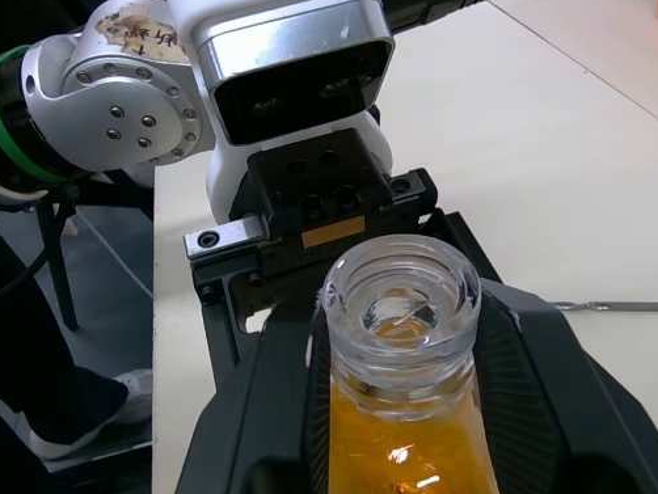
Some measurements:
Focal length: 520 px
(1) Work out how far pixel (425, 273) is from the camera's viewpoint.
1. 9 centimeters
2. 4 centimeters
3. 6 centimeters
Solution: 1. 9 centimeters
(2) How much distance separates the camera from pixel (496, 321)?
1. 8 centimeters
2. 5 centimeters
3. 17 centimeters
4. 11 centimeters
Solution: 1. 8 centimeters
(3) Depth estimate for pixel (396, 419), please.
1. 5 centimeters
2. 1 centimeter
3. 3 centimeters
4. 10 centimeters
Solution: 4. 10 centimeters
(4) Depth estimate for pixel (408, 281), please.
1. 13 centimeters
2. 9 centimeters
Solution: 2. 9 centimeters
